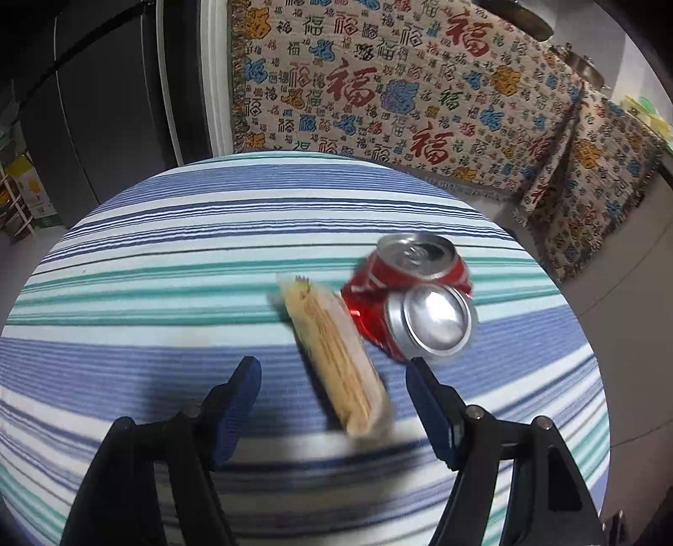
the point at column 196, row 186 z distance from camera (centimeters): 22.0
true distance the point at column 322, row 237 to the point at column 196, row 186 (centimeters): 14.6
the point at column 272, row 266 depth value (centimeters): 17.7
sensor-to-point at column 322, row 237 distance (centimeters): 19.7
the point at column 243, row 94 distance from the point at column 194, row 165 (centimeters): 42.8
